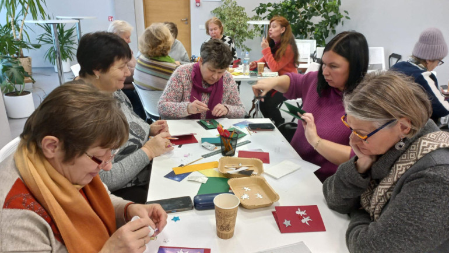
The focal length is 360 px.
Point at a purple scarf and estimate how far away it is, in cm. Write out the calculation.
Pixel: (200, 90)
Endpoints: (196, 62), (212, 118)
Size in the image = √((212 - 196)² + (118 - 62)²) = 58 px
Actual size ≈ 30.7 cm
Depth = focal length × actual size / size in the image = 360 × 30.7 / 58 = 190.6 cm
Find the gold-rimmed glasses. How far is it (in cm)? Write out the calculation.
Pixel: (368, 134)
Endpoints: (343, 123), (395, 120)
Size in the image = √((395 - 343)² + (123 - 120)²) = 52 px
Actual size ≈ 14.1 cm
Depth = focal length × actual size / size in the image = 360 × 14.1 / 52 = 97.6 cm
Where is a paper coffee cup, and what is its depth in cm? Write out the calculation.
Pixel: (225, 214)
Endpoints: (224, 238), (227, 193)
Size in the image = √((227 - 224)² + (238 - 193)²) = 45 px
Actual size ≈ 12.4 cm
Depth = focal length × actual size / size in the image = 360 × 12.4 / 45 = 99.2 cm
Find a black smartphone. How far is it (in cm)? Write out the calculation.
Pixel: (175, 204)
Endpoints: (145, 203), (193, 204)
Size in the image = √((193 - 145)² + (204 - 203)²) = 48 px
Actual size ≈ 14.9 cm
Depth = focal length × actual size / size in the image = 360 × 14.9 / 48 = 111.8 cm
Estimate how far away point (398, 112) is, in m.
0.917
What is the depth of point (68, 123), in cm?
82.4
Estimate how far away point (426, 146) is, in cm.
91.3
